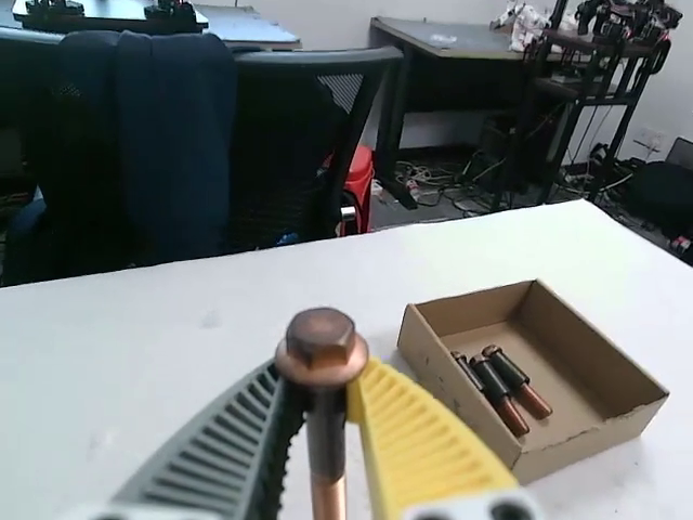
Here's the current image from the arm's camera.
How far would I have to move to get from pixel column 658, row 306 to pixel column 646, row 96 in a straight line (cm)? -> Around 244.6 centimeters, point to point.
Order pixel column 643, row 62 and pixel column 403, row 334 by distance to the camera: which is closest? -> That would be pixel column 403, row 334.
At what distance from the camera does pixel column 658, row 306 appear (cm)? -> 55.4 centimeters or so.
distance from camera to pixel column 452, row 21 (cm)? -> Around 255.8 centimeters.
